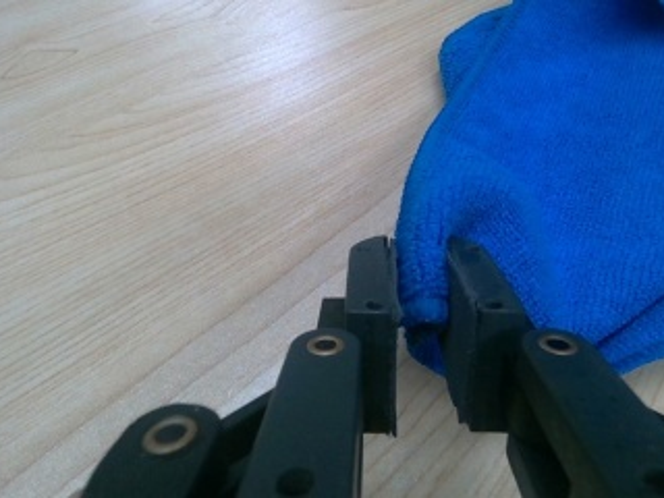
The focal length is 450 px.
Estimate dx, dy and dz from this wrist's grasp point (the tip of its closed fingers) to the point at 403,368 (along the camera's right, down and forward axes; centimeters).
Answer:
(0.1, 2.6, 1.3)

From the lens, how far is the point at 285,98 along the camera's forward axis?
7.57 inches

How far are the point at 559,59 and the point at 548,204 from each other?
79 mm

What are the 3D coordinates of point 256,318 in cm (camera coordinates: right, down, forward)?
(-2.3, 2.1, 14.1)

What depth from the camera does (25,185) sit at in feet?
0.56

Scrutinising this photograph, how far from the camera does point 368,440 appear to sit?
12.1cm

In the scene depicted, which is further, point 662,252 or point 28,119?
point 28,119

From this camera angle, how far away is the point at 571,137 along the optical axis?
17.4 centimetres

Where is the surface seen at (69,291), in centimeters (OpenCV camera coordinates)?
(-8.1, 1.3, 14.7)

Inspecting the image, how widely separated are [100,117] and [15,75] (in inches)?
1.88

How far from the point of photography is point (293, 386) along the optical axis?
0.06 m

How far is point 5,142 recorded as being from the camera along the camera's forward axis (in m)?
0.18

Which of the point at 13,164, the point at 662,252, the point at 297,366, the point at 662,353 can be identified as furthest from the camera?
the point at 13,164

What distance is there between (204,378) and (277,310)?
0.093ft

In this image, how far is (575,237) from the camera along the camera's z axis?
0.491ft

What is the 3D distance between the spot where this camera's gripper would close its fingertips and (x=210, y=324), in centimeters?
6.4

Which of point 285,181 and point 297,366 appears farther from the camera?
point 285,181

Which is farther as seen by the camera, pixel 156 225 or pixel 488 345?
pixel 156 225

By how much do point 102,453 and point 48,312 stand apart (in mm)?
48

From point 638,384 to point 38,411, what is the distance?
162 millimetres

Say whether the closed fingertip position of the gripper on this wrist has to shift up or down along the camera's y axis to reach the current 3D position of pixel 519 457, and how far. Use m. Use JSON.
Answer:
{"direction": "down", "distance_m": 0.025}

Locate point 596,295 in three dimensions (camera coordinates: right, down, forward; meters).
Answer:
(0.080, 0.014, 0.129)

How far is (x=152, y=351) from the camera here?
136mm

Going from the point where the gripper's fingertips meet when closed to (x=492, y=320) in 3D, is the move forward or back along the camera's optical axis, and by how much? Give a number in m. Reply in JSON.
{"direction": "back", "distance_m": 0.039}

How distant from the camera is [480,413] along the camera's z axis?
7.7cm

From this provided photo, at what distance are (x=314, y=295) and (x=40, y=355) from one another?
3.16 inches

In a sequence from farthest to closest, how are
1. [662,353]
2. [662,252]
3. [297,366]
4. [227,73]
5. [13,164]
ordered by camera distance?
[227,73] > [13,164] > [662,252] > [662,353] > [297,366]
